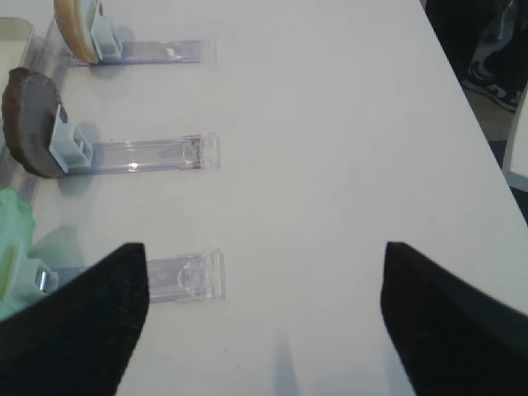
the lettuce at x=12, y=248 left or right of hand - Left
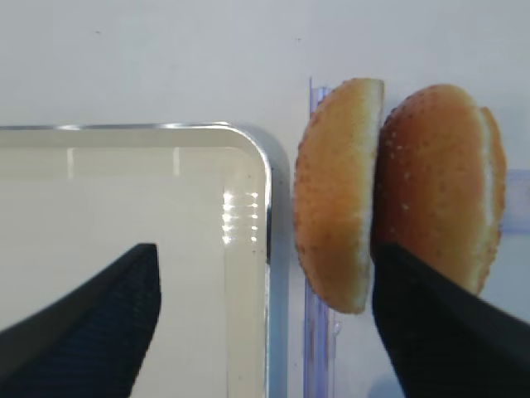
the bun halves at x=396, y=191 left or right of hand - Right
